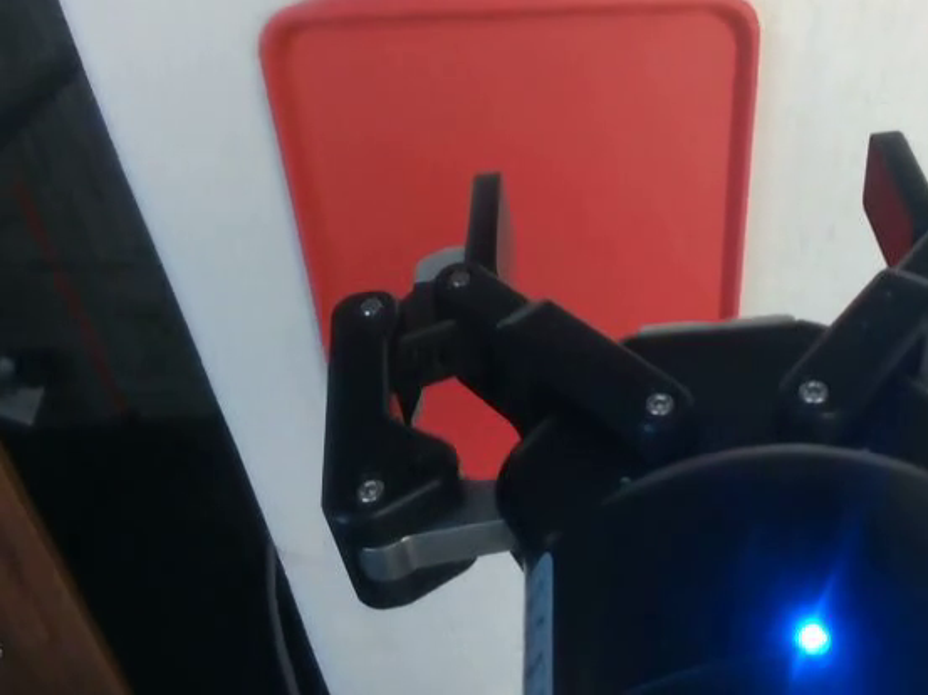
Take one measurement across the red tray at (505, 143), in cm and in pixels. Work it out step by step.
True size ≈ 25.8 cm
Opposite edges: (282, 151), (748, 145)
Size in the image = √((748 − 282)² + (151 − 145)²) = 466 px
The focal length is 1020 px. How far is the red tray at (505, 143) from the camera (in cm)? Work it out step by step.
Depth = focal length × true size / size in the image = 1020 × 25.8 / 466 = 56.5 cm
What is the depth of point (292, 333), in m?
0.658
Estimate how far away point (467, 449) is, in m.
0.709
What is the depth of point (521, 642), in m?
0.835
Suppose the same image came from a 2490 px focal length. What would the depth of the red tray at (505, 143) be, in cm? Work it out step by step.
Depth = focal length × true size / size in the image = 2490 × 25.8 / 466 = 137.9 cm
